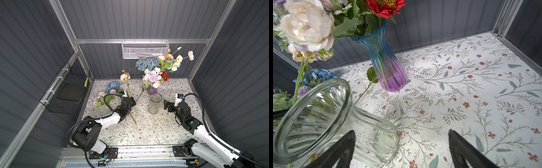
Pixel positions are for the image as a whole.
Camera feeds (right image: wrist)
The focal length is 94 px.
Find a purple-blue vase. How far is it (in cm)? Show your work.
Position in the image: (385, 65)
Opposite edges: (370, 32), (400, 89)
Apparent span = √((400 - 370)² + (89 - 32)²) = 64 px
Physical span ≈ 20.6 cm
Depth = focal length × physical span / apparent span = 94 × 20.6 / 64 = 30.3 cm
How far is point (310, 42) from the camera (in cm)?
12.1
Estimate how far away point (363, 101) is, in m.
0.39
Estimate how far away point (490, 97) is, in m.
0.27
